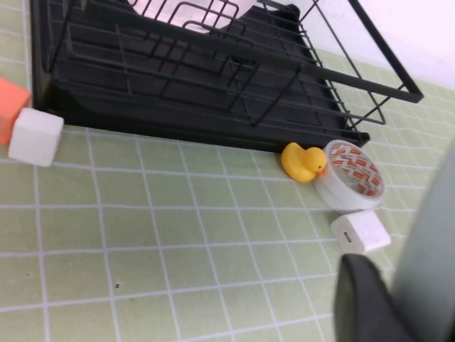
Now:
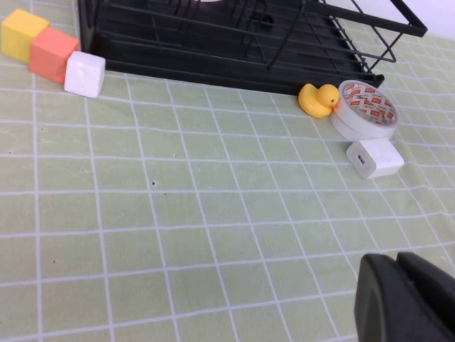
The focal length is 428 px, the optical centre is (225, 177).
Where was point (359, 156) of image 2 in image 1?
[345, 233]
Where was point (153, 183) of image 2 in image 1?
[117, 285]
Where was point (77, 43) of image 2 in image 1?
[28, 95]
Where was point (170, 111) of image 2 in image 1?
[140, 179]
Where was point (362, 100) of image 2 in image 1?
[345, 160]
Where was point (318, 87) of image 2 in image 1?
[303, 148]
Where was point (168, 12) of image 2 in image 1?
[141, 51]
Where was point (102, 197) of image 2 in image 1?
[52, 313]
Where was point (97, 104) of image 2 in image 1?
[49, 174]
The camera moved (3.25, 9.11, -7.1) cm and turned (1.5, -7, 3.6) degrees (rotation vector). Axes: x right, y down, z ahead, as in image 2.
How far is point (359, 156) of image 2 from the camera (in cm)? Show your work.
In image 1: (345, 233)
Lens distortion: small
Without the rotation = (345, 233) rotated by (-1.5, 7, -3.6) degrees = (408, 237)
Disparity in y = 237 − 156 = 81 px
Pixels from centre = 237 − 177 = 60 px
Depth = (focal length × move down − pixels from centre × move ahead) / disparity = (428 × 9.11 − 60 × (-7.1)) / 81 = (3899.08 − (-426)) / 81 = 4325.08 / 81 = 53.4 cm
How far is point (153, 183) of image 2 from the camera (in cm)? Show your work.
In image 1: (117, 285)
Lens distortion: small
Without the rotation = (117, 285) rotated by (-1.5, 7, -3.6) degrees = (178, 299)
Disparity in y = 299 − 183 = 116 px
Pixels from centre = 299 − 177 = 122 px
Depth = (focal length × move down − pixels from centre × move ahead) / disparity = (428 × 9.11 − 122 × (-7.1)) / 116 = (3899.08 − (-866.2)) / 116 = 4765.28 / 116 = 41.1 cm
